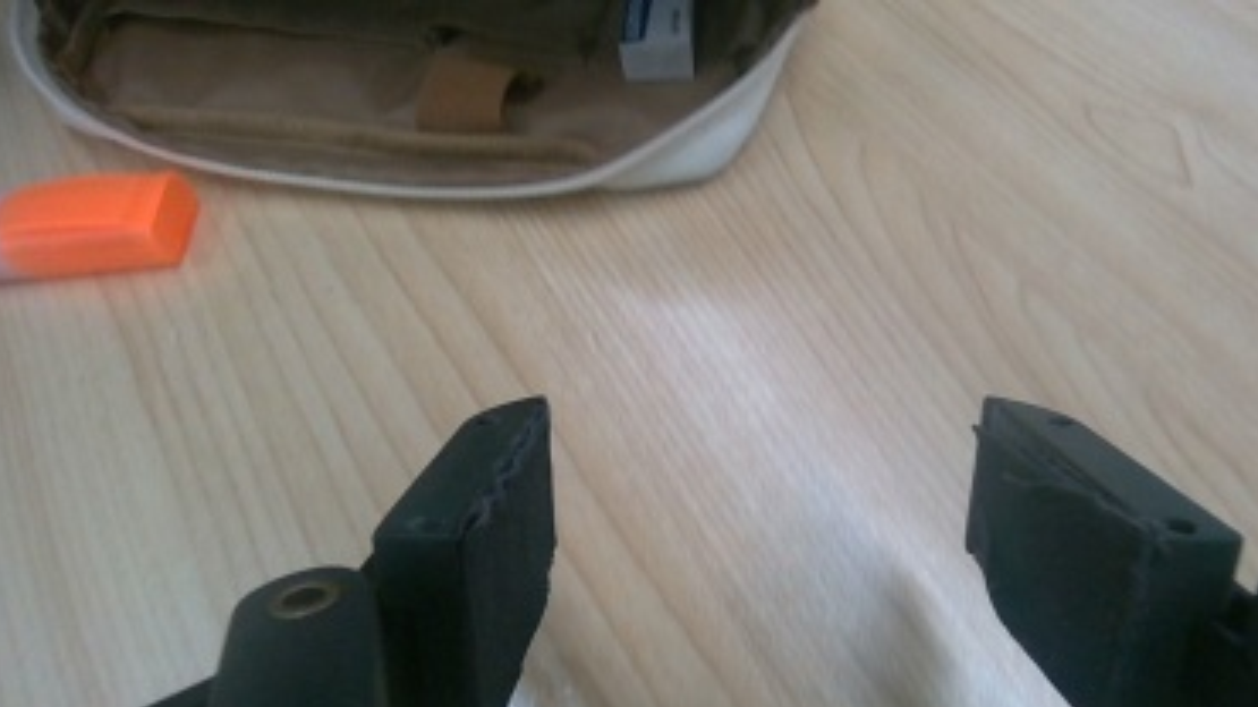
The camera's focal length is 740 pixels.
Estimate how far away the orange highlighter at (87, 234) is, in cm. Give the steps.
Real size ~ 2.4 cm
Edges: (82, 179), (91, 274)
Size in the image = sqrt((91 - 82)**2 + (274 - 179)**2) = 95 px
Distance from the camera = focal length * real size / size in the image = 740 * 2.4 / 95 = 18.7 cm
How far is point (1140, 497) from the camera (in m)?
0.07
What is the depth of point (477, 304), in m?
0.17
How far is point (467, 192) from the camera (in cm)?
18.1
